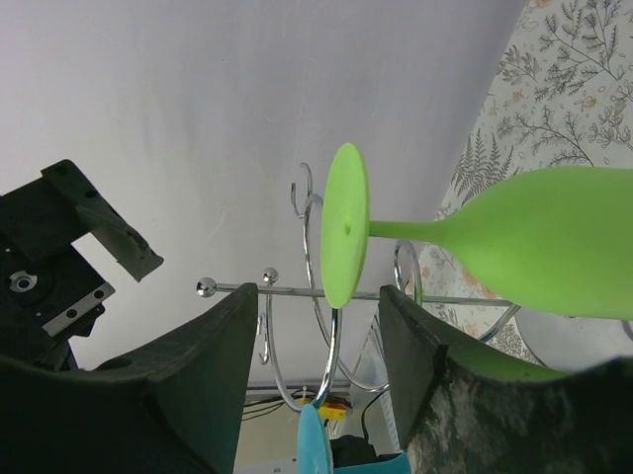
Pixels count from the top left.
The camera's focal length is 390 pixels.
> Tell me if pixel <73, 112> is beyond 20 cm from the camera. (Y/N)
Y
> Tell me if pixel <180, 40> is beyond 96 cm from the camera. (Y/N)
N
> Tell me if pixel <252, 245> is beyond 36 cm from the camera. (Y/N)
Y
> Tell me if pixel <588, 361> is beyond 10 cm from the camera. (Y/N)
Y
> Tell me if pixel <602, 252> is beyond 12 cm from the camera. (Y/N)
Y
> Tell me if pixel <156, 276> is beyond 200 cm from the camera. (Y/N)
N
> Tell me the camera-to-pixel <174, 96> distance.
approx. 48.6 cm
